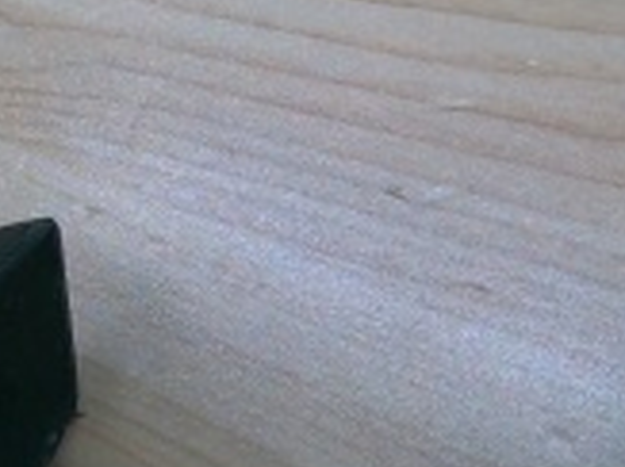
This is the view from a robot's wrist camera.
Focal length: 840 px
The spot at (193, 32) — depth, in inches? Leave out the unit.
5.0
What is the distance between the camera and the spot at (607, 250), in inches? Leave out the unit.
4.2
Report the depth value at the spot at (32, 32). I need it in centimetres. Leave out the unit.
12.7
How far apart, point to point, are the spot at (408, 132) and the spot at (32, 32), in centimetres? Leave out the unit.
5.9
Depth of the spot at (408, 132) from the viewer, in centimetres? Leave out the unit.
11.7
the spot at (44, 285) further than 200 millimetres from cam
No.
